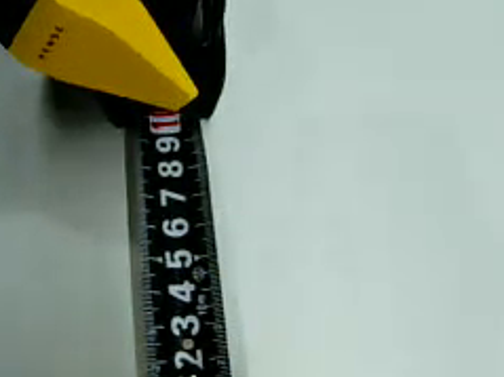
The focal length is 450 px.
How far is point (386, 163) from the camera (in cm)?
15.7
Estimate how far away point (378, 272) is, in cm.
14.1
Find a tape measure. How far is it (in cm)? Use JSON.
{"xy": [186, 367], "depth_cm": 10.9}
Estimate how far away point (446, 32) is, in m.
0.182
